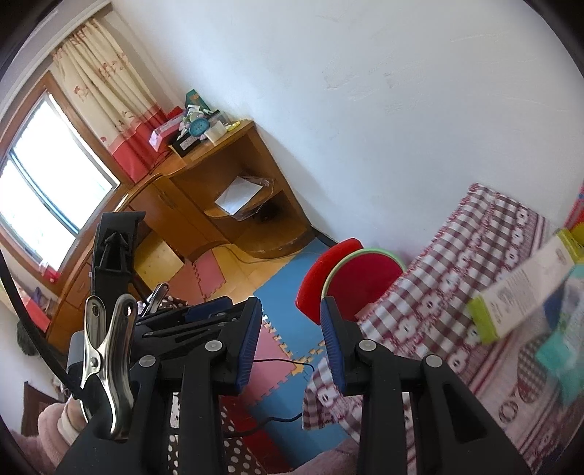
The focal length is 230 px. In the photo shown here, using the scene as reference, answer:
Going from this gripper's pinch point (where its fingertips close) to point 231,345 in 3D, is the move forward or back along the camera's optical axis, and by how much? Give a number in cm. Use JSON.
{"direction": "back", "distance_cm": 4.8}

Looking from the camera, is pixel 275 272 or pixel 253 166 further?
pixel 275 272

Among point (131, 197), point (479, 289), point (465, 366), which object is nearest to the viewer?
point (465, 366)

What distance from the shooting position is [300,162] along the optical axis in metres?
0.78

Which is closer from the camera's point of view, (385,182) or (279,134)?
(385,182)

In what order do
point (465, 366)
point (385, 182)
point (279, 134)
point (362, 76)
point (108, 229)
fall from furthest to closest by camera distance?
point (279, 134)
point (385, 182)
point (362, 76)
point (465, 366)
point (108, 229)

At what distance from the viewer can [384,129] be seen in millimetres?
371

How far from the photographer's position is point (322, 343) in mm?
974

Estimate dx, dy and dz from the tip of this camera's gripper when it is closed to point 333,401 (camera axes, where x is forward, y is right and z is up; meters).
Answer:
(0.066, 0.042, -0.130)

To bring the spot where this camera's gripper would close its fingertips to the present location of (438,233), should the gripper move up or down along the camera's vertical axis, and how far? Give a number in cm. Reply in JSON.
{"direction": "up", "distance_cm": 5.2}

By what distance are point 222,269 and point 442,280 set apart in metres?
1.53

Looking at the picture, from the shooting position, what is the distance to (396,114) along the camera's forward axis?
12.49 inches

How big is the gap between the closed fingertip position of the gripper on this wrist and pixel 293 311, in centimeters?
106.3

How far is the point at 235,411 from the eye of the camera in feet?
2.62

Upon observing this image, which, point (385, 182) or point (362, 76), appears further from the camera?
point (385, 182)

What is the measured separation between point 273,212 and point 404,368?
1457 millimetres

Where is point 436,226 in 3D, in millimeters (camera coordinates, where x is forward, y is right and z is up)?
(444, 332, 42)

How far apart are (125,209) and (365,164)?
156.6cm

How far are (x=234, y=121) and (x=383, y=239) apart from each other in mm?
850

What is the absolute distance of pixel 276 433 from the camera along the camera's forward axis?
0.76 m

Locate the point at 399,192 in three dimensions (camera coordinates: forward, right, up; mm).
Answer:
(477, 250, 124)

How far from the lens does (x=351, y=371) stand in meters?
0.07

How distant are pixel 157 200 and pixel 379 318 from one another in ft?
5.03

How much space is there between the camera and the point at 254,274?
142.2 centimetres

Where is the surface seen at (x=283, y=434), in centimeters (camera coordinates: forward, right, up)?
(75.2, -4.6, -85.8)

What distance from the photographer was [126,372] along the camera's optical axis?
0.05 m

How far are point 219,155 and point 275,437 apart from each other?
1.49 m
